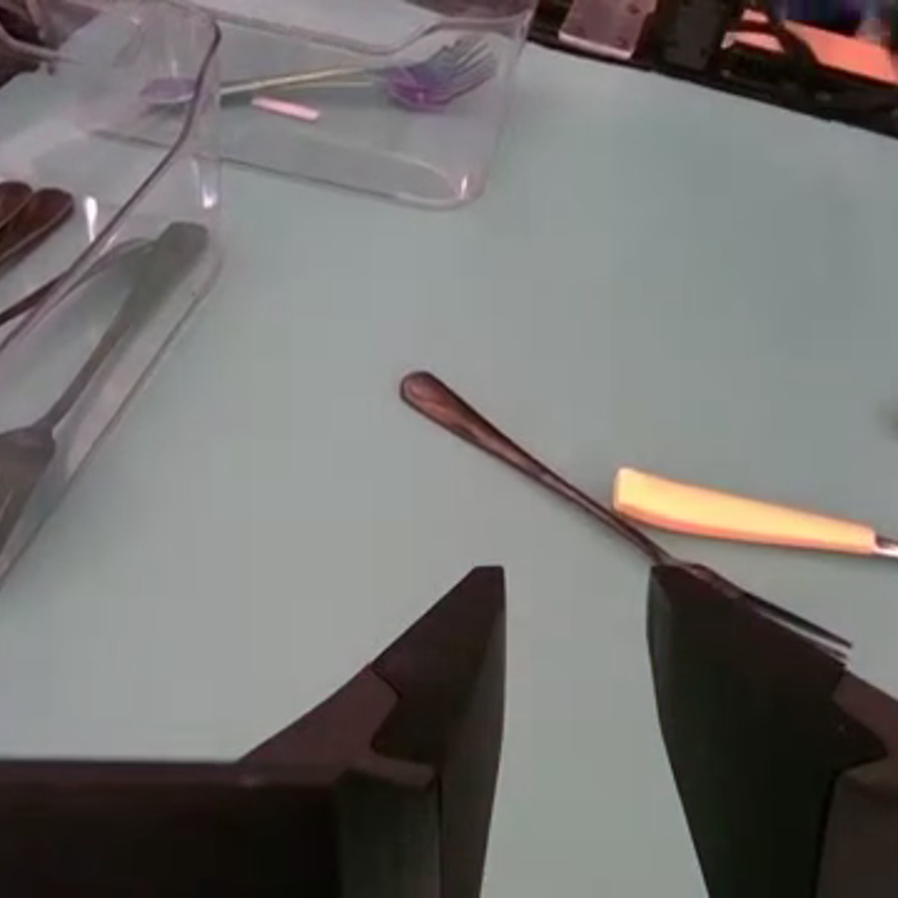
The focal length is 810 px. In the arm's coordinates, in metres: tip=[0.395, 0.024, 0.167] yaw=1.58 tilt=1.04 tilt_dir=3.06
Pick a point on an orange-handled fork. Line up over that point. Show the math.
Orange-handled fork: at (819, 530)
Where the gripper would land: (442, 883)
Offset right in the picture: about 0.145 m
Offset up in the picture: about 0.130 m
Picture right, in the arm's axes = (cos(yaw), sin(yaw)) = (cos(1.58), sin(1.58)) = (-0.009, 1.000)
Picture up, in the arm's axes = (-sin(yaw), cos(yaw)) = (-1.000, -0.009)
Move = offset right * picture right + offset up * picture up = 0.145 * (-0.009, 1.000) + 0.130 * (-1.000, -0.009) = (-0.131, 0.144) m
Target = tip + move = (0.395, 0.024) + (-0.131, 0.144) = (0.264, 0.168) m
Distance to move = sqrt((-0.131)^2 + 0.144^2) = 0.195 m
Already lined up (within 0.02 m)? 0.195 >= 0.02, so no
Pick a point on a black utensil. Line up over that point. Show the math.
Black utensil: at (492, 430)
Where the gripper would land: (442, 883)
Offset right in the picture: about 0.013 m
Offset up in the picture: about 0.173 m
Picture right, in the arm's axes = (cos(yaw), sin(yaw)) = (cos(1.58), sin(1.58)) = (-0.009, 1.000)
Picture up, in the arm's axes = (-sin(yaw), cos(yaw)) = (-1.000, -0.009)
Move = offset right * picture right + offset up * picture up = 0.013 * (-0.009, 1.000) + 0.173 * (-1.000, -0.009) = (-0.173, 0.011) m
Target = tip + move = (0.395, 0.024) + (-0.173, 0.011) = (0.222, 0.035) m
Distance to move = sqrt((-0.173)^2 + 0.011^2) = 0.173 m
Already lined up (within 0.02 m)? 0.173 >= 0.02, so no
